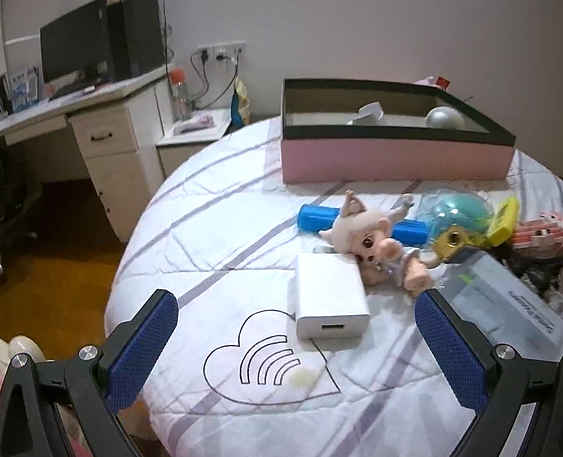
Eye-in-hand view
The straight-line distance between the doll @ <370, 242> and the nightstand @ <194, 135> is forty-four inches.
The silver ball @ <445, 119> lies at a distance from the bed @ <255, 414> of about twelve inches.
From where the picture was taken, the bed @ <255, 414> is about five inches away.
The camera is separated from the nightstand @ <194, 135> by forty-four inches.
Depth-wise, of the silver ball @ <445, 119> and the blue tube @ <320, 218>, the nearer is the blue tube.
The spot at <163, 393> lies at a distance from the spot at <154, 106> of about forty-eight inches.
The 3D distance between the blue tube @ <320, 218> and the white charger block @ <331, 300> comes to three inches.
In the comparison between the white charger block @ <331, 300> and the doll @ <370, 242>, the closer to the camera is the white charger block.
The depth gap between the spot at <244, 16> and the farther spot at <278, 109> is twelve inches.
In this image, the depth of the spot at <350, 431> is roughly four inches.
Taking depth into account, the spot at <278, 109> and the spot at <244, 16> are twenty inches apart.
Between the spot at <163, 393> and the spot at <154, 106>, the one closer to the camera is the spot at <163, 393>.
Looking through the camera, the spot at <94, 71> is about forty-four inches away.
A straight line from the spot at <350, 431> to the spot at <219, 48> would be fifty-eight inches long.
